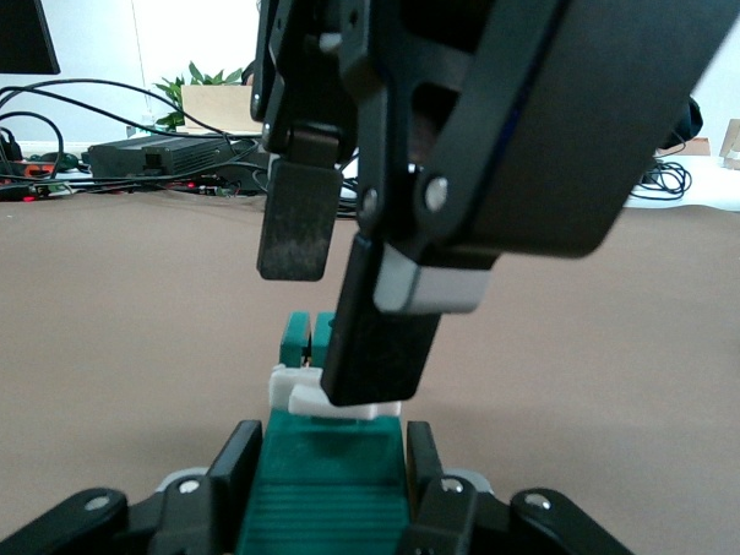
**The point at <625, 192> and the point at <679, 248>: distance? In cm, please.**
42.9

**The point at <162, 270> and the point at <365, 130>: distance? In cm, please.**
30.8

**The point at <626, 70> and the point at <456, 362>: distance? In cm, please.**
18.9

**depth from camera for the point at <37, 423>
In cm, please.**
19.5

